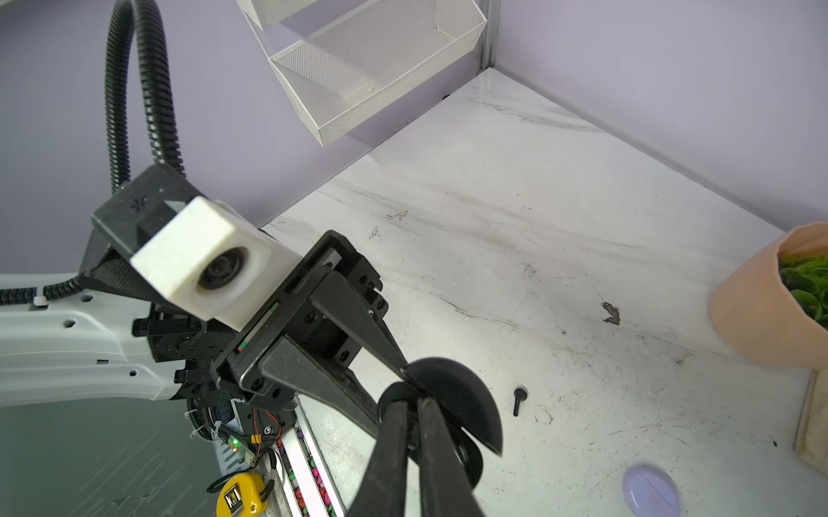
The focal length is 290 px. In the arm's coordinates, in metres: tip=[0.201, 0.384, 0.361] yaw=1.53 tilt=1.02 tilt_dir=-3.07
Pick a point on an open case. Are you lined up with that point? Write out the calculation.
Open case: pixel (453, 403)
Going straight down, the gripper lands at: (452, 429)
Offset right in the image ≈ 0.014 m
Offset up in the image ≈ 0.005 m
Image right, in the arm's axes = (cos(yaw), sin(yaw)) = (cos(1.53), sin(1.53)) = (0.041, 0.999)
Image up, in the arm's axes = (-sin(yaw), cos(yaw)) = (-0.999, 0.041)
Move = offset right * image right + offset up * image up = 0.014 * (0.041, 0.999) + 0.005 * (-0.999, 0.041) = (-0.004, 0.014) m
Goal = tip + move = (0.201, 0.384) + (-0.004, 0.014) = (0.197, 0.398) m
Distance to move = sqrt((-0.004)^2 + 0.014^2) = 0.015 m
Lined up (within 0.02 m)? 0.015 < 0.02, so yes
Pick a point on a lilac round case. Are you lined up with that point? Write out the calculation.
Lilac round case: pixel (650, 492)
Going straight down, the gripper lands at: (452, 429)
Offset right in the image ≈ 0.206 m
Offset up in the image ≈ -0.057 m
Image right, in the arm's axes = (cos(yaw), sin(yaw)) = (cos(1.53), sin(1.53)) = (0.041, 0.999)
Image up, in the arm's axes = (-sin(yaw), cos(yaw)) = (-0.999, 0.041)
Move = offset right * image right + offset up * image up = 0.206 * (0.041, 0.999) + (-0.057) * (-0.999, 0.041) = (0.065, 0.203) m
Goal = tip + move = (0.201, 0.384) + (0.065, 0.203) = (0.266, 0.587) m
Distance to move = sqrt(0.065^2 + 0.203^2) = 0.213 m
Lined up (within 0.02 m)? 0.213 >= 0.02, so no
